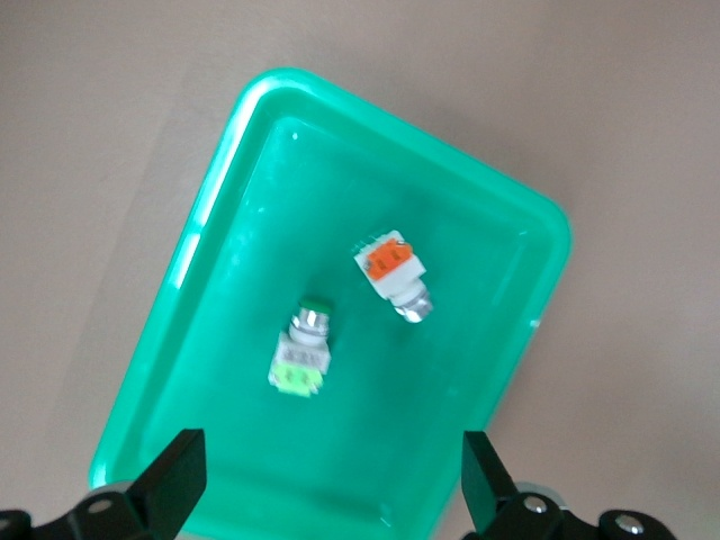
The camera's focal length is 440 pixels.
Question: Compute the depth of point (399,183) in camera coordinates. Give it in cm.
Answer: 32.4

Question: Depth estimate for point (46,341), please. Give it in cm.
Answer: 29.8

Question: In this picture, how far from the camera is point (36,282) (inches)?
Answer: 11.4

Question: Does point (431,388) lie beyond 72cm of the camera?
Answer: No

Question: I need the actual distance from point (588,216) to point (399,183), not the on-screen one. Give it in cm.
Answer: 16.4

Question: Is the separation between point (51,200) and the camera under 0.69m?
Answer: Yes

